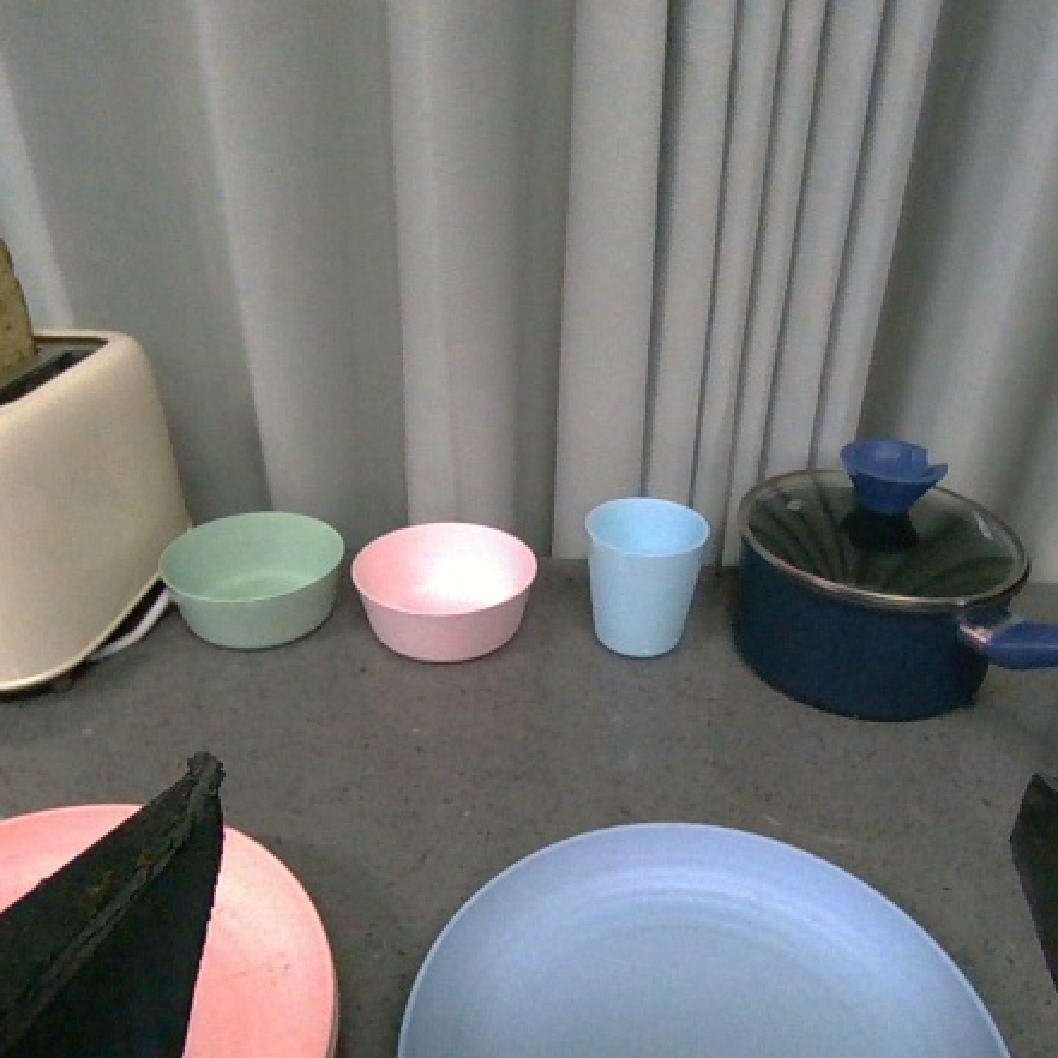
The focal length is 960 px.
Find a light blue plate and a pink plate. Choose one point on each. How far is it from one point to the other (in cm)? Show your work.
Light blue plate: pixel (701, 994), depth ≈ 39.0 cm
Pink plate: pixel (272, 946), depth ≈ 38.4 cm
Offset in the image plane ≈ 17.6 cm
Depth offset = 39.0 − 38.4 = 0.6 cm
Distance = √(offset in the image plane² + depth offset²) = √(17.6² + 0.6²) = 17.6 cm
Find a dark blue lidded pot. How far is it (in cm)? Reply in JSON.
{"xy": [874, 596], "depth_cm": 50.8}
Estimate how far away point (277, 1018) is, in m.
0.362
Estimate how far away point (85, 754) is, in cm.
51.5
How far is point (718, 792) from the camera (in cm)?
50.0
